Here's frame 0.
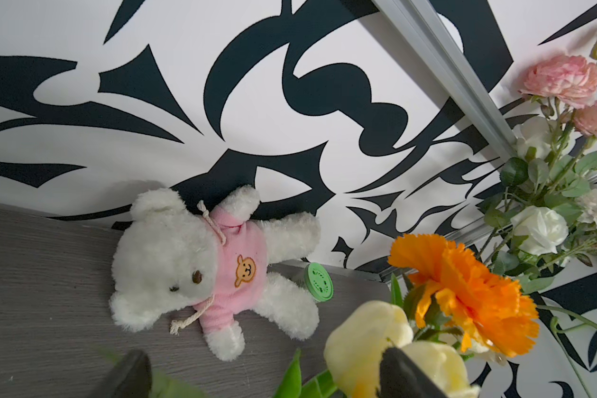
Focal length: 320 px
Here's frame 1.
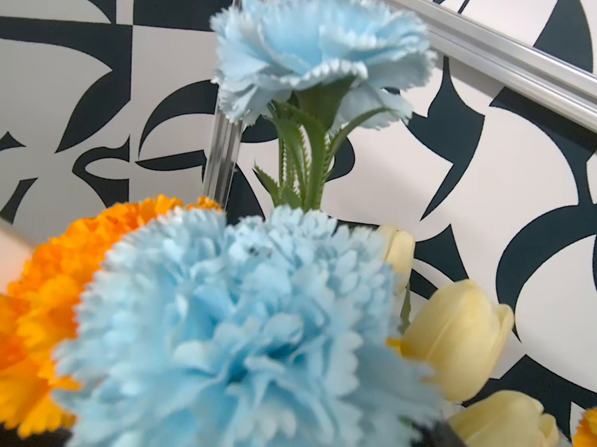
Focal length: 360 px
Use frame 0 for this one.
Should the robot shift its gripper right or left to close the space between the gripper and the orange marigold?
right

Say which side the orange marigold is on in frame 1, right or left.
left

